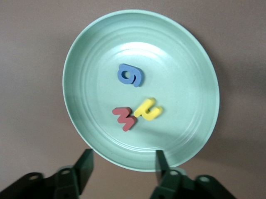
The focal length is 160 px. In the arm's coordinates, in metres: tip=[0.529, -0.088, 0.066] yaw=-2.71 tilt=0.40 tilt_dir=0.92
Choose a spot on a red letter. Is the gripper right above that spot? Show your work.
Red letter: pixel (124, 116)
Going straight down, the gripper lands at: (143, 133)
Offset right in the image: about -0.024 m
Offset up in the image: about 0.023 m
Image right, in the arm's axes = (cos(yaw), sin(yaw)) = (cos(-2.71), sin(-2.71)) = (-0.908, -0.418)
Image up, in the arm's axes = (-sin(yaw), cos(yaw)) = (0.418, -0.908)
Move = offset right * image right + offset up * image up = -0.024 * (-0.908, -0.418) + 0.023 * (0.418, -0.908) = (0.031, -0.011) m
Target = tip + move = (0.529, -0.088) + (0.031, -0.011) = (0.560, -0.099) m
Distance to move = sqrt(0.031^2 + (-0.011)^2) = 0.033 m
Lined up (within 0.02 m)? 0.033 >= 0.02, so no
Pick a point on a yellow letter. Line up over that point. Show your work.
Yellow letter: pixel (147, 109)
Going straight down, the gripper lands at: (143, 133)
Offset right in the image: about 0.006 m
Offset up in the image: about 0.036 m
Image right, in the arm's axes = (cos(yaw), sin(yaw)) = (cos(-2.71), sin(-2.71)) = (-0.908, -0.418)
Image up, in the arm's axes = (-sin(yaw), cos(yaw)) = (0.418, -0.908)
Move = offset right * image right + offset up * image up = 0.006 * (-0.908, -0.418) + 0.036 * (0.418, -0.908) = (0.010, -0.035) m
Target = tip + move = (0.529, -0.088) + (0.010, -0.035) = (0.539, -0.123) m
Distance to move = sqrt(0.010^2 + (-0.035)^2) = 0.036 m
Lined up already (within 0.02 m)? 0.036 >= 0.02, so no
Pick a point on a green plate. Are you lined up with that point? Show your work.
Green plate: pixel (87, 54)
Going straight down, the gripper lands at: (143, 133)
Offset right in the image: about -0.076 m
Offset up in the image: about 0.109 m
Image right, in the arm's axes = (cos(yaw), sin(yaw)) = (cos(-2.71), sin(-2.71)) = (-0.908, -0.418)
Image up, in the arm's axes = (-sin(yaw), cos(yaw)) = (0.418, -0.908)
Move = offset right * image right + offset up * image up = -0.076 * (-0.908, -0.418) + 0.109 * (0.418, -0.908) = (0.115, -0.067) m
Target = tip + move = (0.529, -0.088) + (0.115, -0.067) = (0.644, -0.155) m
Distance to move = sqrt(0.115^2 + (-0.067)^2) = 0.133 m
Lined up (within 0.02 m)? 0.133 >= 0.02, so no
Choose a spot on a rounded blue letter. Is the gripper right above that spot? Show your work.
Rounded blue letter: pixel (130, 75)
Going straight down, the gripper lands at: (143, 133)
Offset right in the image: about -0.015 m
Offset up in the image: about 0.081 m
Image right, in the arm's axes = (cos(yaw), sin(yaw)) = (cos(-2.71), sin(-2.71)) = (-0.908, -0.418)
Image up, in the arm's axes = (-sin(yaw), cos(yaw)) = (0.418, -0.908)
Move = offset right * image right + offset up * image up = -0.015 * (-0.908, -0.418) + 0.081 * (0.418, -0.908) = (0.047, -0.067) m
Target = tip + move = (0.529, -0.088) + (0.047, -0.067) = (0.576, -0.155) m
Distance to move = sqrt(0.047^2 + (-0.067)^2) = 0.082 m
Lined up (within 0.02 m)? 0.082 >= 0.02, so no
